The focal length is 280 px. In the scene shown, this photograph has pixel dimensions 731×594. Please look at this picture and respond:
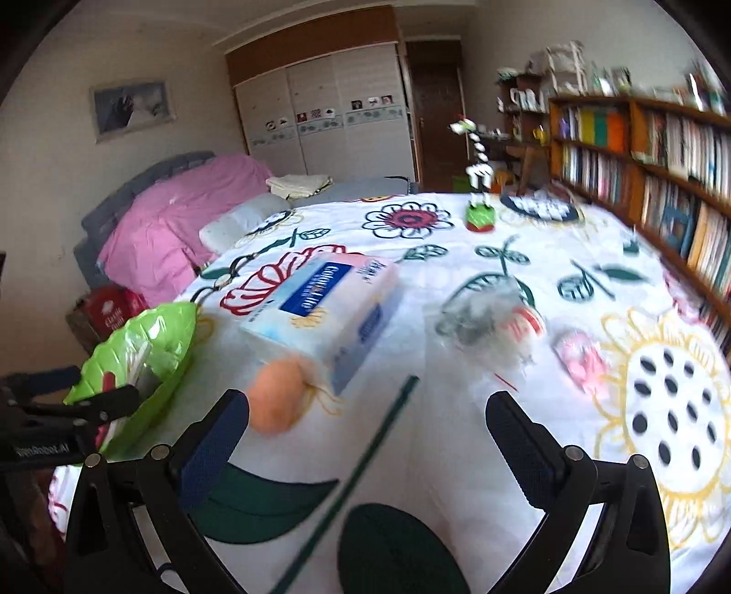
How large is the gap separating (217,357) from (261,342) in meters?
0.092

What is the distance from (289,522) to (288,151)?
13.335 feet

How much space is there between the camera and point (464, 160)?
421.0 cm

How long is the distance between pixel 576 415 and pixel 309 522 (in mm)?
193

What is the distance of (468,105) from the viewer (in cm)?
353.8

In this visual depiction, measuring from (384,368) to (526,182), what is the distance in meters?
1.806

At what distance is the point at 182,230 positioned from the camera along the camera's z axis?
1.218 m

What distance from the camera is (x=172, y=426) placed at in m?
0.196

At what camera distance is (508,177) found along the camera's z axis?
2.238 metres

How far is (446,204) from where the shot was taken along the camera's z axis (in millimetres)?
469

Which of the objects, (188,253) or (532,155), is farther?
(532,155)

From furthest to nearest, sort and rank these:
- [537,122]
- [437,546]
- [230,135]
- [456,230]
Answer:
1. [230,135]
2. [537,122]
3. [456,230]
4. [437,546]

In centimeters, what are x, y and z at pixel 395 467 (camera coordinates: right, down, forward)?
(1.8, 9.8, 15.6)

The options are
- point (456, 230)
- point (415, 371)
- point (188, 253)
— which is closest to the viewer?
point (415, 371)

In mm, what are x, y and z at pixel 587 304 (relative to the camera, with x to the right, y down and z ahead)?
(229, -6, 226)

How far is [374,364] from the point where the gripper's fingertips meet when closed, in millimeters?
95

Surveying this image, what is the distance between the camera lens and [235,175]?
1910 millimetres

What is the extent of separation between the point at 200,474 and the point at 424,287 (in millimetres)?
264

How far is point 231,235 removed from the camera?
4.567ft

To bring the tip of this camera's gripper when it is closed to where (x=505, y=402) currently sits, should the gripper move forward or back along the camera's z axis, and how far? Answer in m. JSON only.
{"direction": "back", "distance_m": 0.039}

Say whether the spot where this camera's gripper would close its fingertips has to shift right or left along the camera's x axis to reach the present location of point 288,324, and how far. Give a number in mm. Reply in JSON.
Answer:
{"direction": "left", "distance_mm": 58}

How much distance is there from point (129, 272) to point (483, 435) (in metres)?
1.839

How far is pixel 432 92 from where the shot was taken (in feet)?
12.465

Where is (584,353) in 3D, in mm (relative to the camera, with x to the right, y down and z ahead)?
(173, 34, 172)

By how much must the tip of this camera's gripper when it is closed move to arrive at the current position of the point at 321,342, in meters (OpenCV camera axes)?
(-0.031, -0.015, 0.058)

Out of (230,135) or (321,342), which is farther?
(230,135)

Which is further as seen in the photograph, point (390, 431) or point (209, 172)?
point (209, 172)
